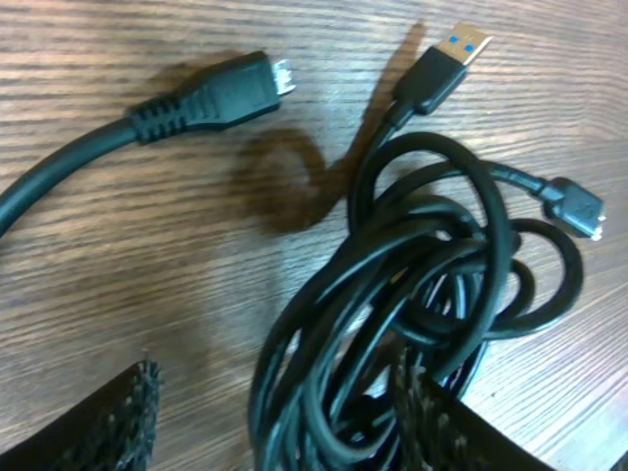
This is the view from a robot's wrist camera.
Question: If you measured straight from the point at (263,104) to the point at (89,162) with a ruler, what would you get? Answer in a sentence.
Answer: The real-world distance between the point at (263,104) and the point at (89,162) is approximately 44 mm.

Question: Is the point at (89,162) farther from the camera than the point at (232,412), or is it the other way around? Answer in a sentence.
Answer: Of the point at (89,162) and the point at (232,412), the more remote from the camera is the point at (232,412).

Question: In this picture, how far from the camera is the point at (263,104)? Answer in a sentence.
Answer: The distance between the lens and the point at (263,104) is 107 mm.

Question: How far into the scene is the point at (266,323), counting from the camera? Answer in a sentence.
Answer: The z-distance from the camera to the point at (266,323) is 141 mm.

